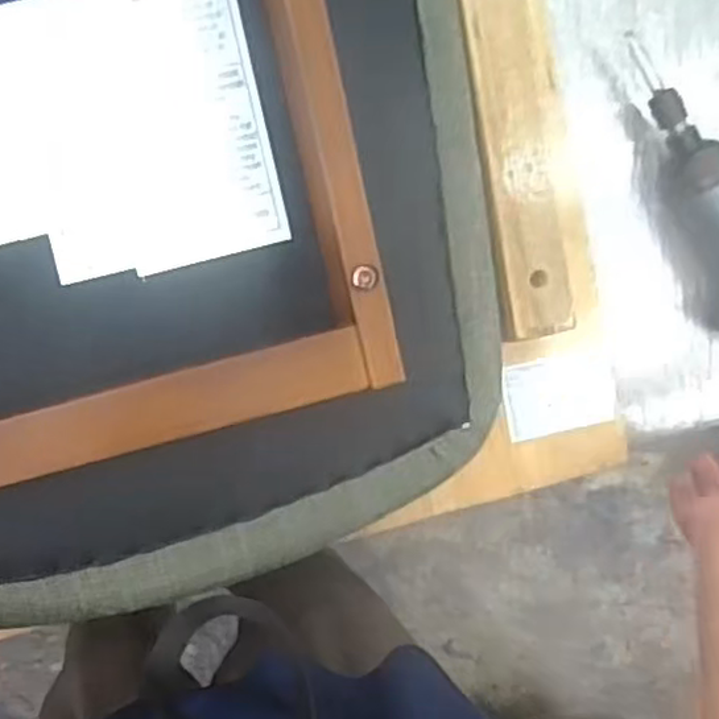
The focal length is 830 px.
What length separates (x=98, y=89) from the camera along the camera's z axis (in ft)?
1.515

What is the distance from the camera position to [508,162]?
528 millimetres

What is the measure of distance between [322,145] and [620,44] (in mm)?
249

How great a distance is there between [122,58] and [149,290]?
0.129 meters

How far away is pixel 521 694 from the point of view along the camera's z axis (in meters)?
1.418

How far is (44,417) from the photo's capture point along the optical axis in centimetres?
41.8

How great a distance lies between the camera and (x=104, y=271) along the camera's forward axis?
0.455 m

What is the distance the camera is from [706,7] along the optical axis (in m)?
0.617

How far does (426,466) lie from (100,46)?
304mm

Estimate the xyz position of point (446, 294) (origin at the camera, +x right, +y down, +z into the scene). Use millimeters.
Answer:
(46, -36, 519)

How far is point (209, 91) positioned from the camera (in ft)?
1.543

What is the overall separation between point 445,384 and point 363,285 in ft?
0.323

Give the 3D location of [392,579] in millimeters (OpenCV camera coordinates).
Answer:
(44, 361, 1358)

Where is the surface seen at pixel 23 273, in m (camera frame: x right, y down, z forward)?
(-0.199, -0.051, 0.467)

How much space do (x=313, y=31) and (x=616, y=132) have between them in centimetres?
24.7

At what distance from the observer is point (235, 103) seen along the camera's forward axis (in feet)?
1.556

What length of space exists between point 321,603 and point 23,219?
0.368 metres

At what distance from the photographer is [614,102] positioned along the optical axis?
0.597 meters
